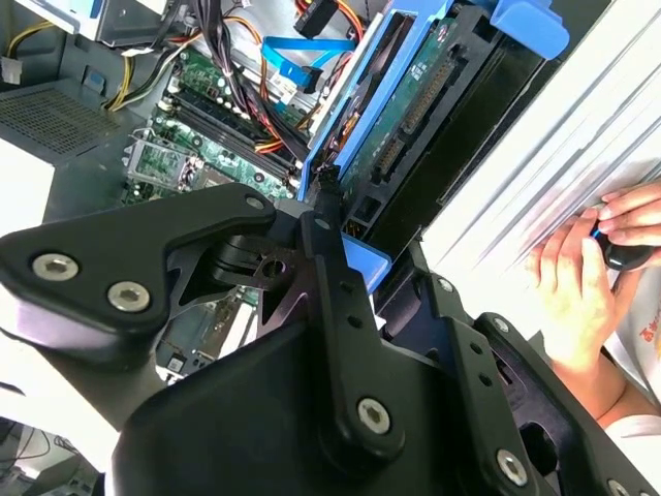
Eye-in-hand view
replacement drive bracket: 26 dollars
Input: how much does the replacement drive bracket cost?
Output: the replacement drive bracket costs 26 dollars.
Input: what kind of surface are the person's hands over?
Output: a white surface
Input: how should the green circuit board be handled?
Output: hold it gently by its edges and avoid touching the parts on it.
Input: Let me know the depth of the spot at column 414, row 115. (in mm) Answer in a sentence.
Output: It's about 127 millimeters away.
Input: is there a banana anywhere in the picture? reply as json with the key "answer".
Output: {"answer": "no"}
